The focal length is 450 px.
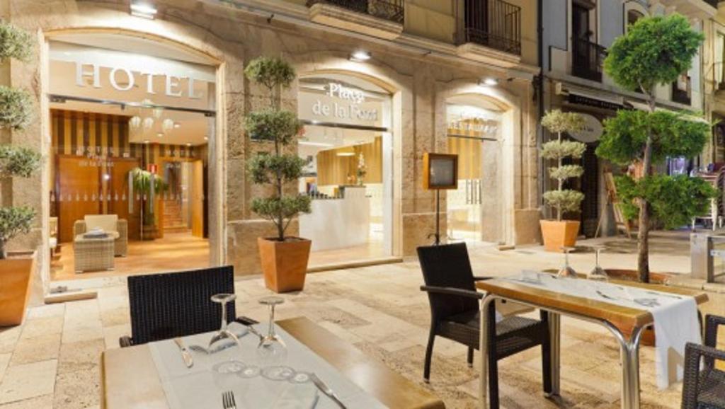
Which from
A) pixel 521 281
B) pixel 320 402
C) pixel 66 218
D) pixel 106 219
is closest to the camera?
pixel 320 402

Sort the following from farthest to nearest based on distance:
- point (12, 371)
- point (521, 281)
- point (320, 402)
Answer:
point (12, 371)
point (521, 281)
point (320, 402)

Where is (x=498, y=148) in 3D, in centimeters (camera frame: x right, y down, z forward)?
(296, -123, 990)

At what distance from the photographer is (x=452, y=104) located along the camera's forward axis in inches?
355

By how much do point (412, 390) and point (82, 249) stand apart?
6913 millimetres

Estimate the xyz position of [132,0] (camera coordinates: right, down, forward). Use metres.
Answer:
(-2.67, -2.37, 5.26)

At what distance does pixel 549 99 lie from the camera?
10.2m

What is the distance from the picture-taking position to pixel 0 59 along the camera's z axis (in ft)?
13.5

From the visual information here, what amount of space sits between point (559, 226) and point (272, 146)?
18.7ft

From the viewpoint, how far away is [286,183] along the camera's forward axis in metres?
6.38

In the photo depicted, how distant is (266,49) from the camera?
6438 mm

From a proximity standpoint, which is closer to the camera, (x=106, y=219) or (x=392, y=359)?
(x=392, y=359)

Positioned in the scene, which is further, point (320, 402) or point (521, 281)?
point (521, 281)

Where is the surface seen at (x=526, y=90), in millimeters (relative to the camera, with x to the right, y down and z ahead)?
(3565, -2487, 9875)

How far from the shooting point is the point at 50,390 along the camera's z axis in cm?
272

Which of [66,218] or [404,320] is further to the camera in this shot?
[66,218]

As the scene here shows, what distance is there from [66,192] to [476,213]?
942cm

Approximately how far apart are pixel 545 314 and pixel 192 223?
10.6 metres

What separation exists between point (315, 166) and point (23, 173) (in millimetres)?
10342

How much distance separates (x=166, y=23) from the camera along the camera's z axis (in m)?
5.64

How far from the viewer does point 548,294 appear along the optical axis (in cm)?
217

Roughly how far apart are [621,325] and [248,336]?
5.00 ft

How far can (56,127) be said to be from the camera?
30.9ft
